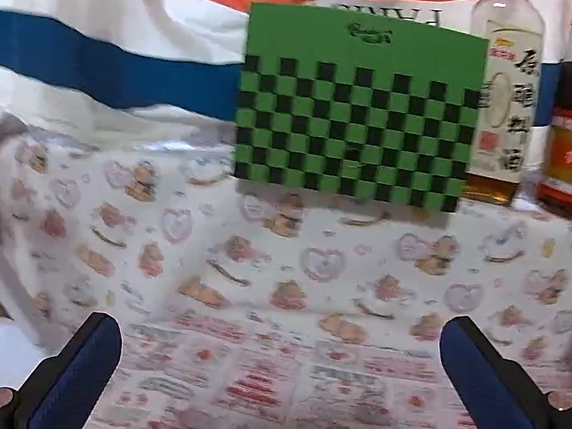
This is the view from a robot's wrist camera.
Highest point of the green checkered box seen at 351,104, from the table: 262 millimetres
